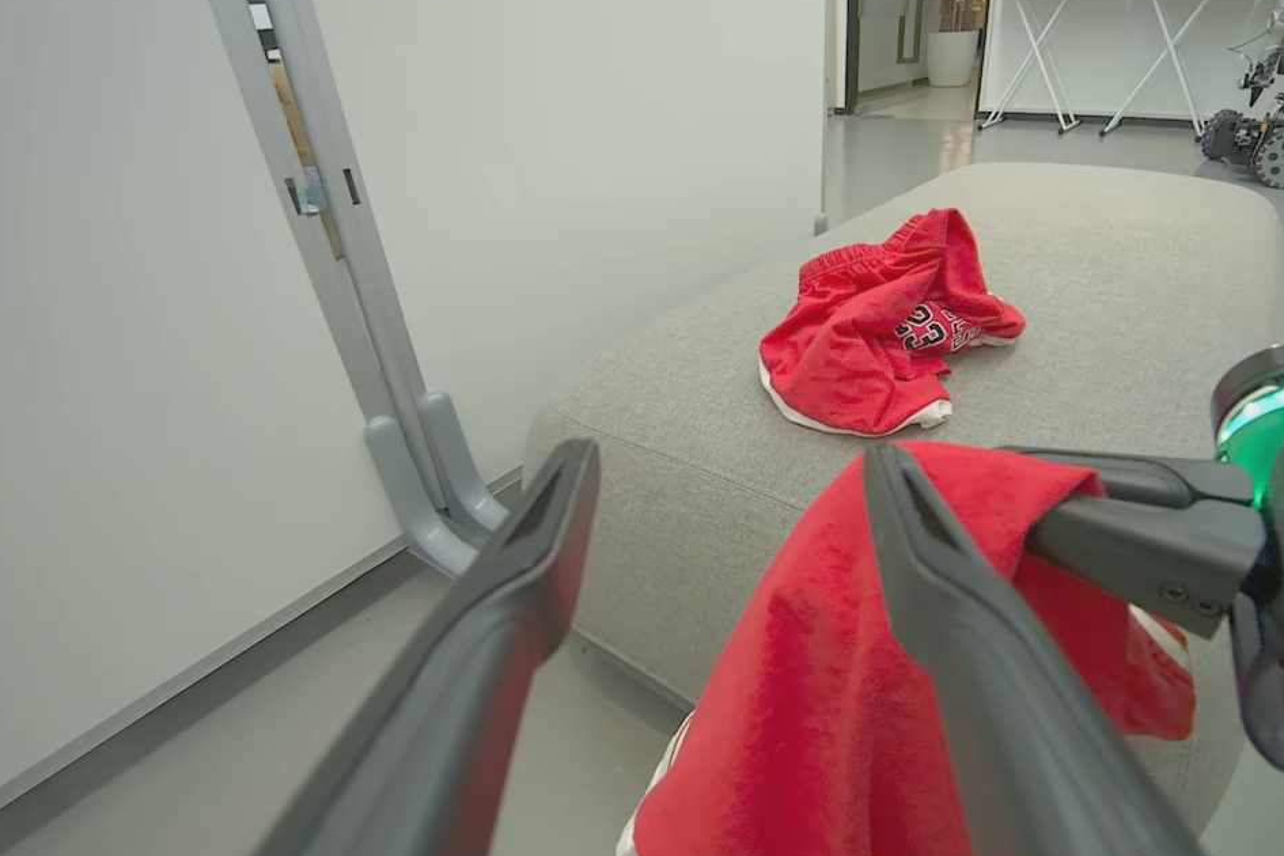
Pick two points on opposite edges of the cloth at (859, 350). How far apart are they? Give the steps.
True size ≈ 18.4 cm
Endpoints: (774, 401), (983, 277)
Apparent size = √((983 − 774)² + (401 − 277)²) = 243 px
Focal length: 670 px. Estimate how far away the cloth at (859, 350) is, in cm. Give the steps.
Depth = focal length × true size ÷ apparent size = 670 × 18.4 ÷ 243 = 50.7 cm
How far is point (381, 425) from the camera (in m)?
0.746
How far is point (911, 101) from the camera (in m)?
4.451
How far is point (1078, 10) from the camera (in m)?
3.147
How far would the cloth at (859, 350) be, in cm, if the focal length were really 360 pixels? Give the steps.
Depth = focal length × true size ÷ apparent size = 360 × 18.4 ÷ 243 = 27.3 cm
